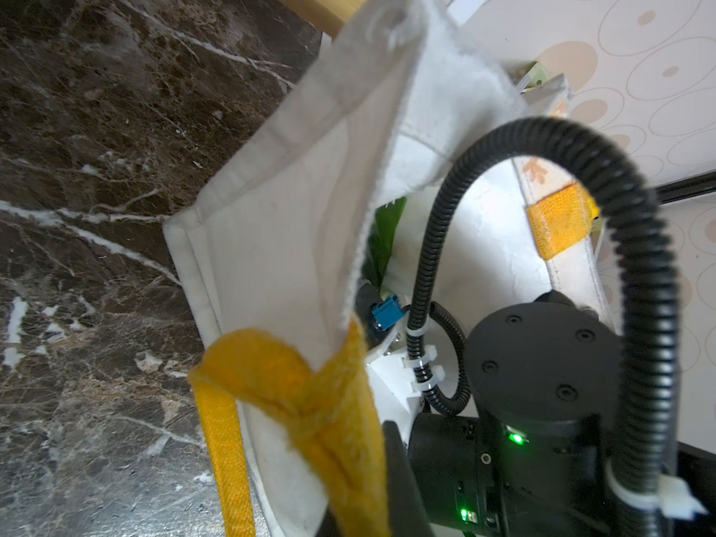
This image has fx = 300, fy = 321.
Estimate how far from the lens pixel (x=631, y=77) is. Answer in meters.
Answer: 0.471 m
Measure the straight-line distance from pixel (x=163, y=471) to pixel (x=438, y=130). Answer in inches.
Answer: 10.8 in
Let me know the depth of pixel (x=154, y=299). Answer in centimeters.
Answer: 23.3 cm
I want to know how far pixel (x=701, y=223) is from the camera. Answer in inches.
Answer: 24.6 in
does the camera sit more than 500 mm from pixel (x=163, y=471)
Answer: no
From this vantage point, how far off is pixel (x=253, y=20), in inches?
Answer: 12.2 in
